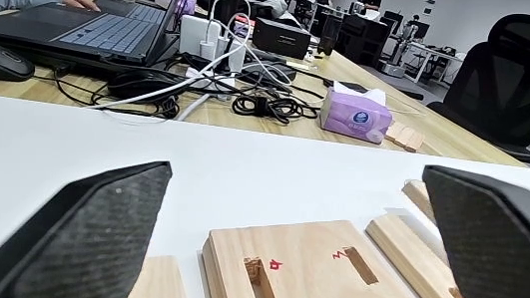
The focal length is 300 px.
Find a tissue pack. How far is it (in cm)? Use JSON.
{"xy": [349, 115], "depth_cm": 57.7}
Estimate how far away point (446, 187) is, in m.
0.082
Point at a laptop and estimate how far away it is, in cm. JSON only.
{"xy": [132, 33], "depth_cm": 64.3}
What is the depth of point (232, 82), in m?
0.614
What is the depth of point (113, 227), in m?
0.067
